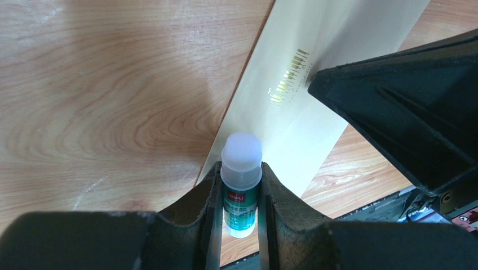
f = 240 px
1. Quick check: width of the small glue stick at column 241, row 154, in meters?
Roughly 0.016 m.
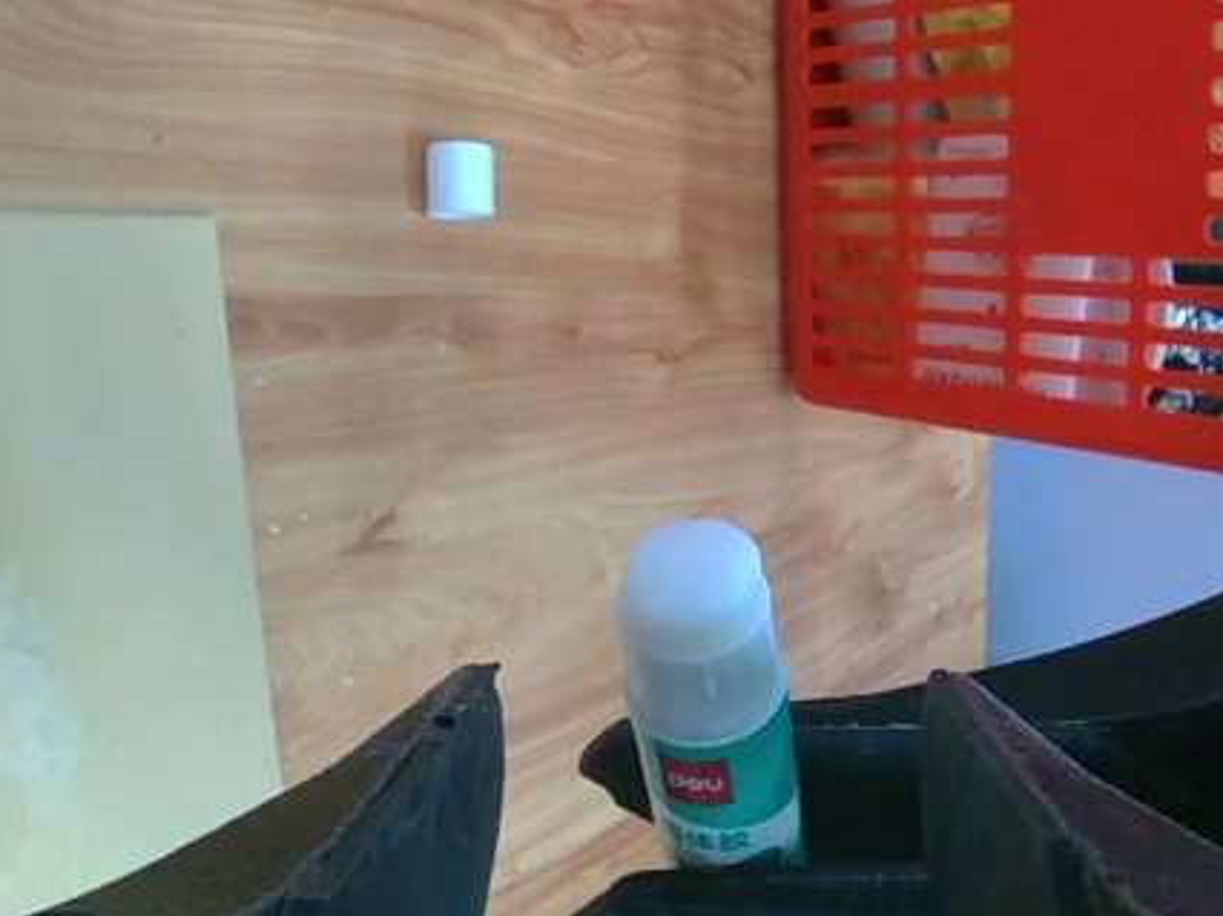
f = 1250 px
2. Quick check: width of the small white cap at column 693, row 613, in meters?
Roughly 0.016 m.
